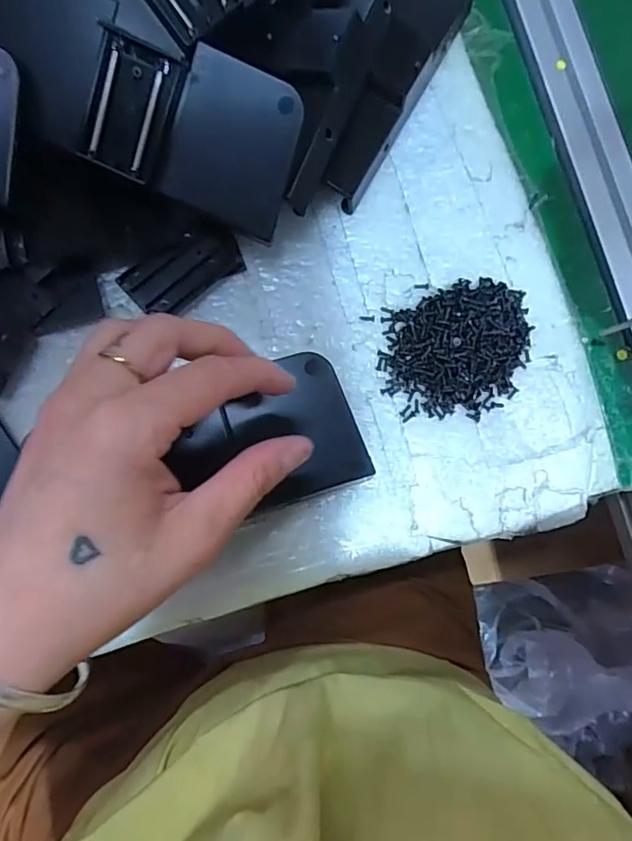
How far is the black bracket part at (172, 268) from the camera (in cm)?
29.4
